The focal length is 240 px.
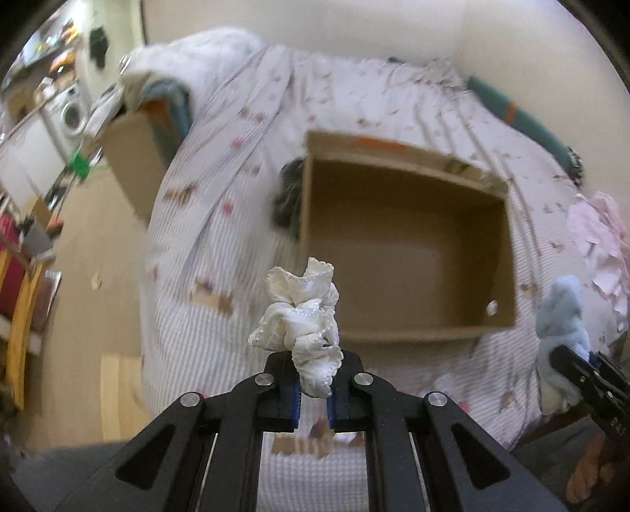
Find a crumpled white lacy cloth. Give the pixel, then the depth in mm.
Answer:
(303, 315), 92 mm

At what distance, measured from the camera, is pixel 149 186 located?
70.8 cm

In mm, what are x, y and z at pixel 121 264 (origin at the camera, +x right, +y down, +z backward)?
(-876, -19, -858)

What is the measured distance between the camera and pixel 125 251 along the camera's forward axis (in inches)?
34.90

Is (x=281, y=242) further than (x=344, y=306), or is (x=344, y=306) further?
(x=281, y=242)

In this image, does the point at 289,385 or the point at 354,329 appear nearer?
the point at 289,385

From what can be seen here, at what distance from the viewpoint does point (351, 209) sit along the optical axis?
346 mm

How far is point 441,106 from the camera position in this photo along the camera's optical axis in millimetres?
801

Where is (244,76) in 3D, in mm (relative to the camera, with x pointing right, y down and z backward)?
(-222, -625, -586)

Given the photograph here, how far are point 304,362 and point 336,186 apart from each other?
0.26 m

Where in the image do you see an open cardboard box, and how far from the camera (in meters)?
[405,252], 0.341 meters

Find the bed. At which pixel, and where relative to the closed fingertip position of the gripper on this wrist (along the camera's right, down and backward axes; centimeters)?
(220, 220), offset (-14.9, -11.2, -24.0)

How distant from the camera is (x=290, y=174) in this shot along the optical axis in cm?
36.2

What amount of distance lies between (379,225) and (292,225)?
0.13 m

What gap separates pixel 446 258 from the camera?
34.4 centimetres

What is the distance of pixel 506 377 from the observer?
0.848 feet

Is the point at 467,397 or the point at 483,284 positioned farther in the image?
the point at 483,284

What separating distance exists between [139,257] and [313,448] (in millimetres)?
1042

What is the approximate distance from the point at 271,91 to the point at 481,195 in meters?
0.66

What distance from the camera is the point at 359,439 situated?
0.23m
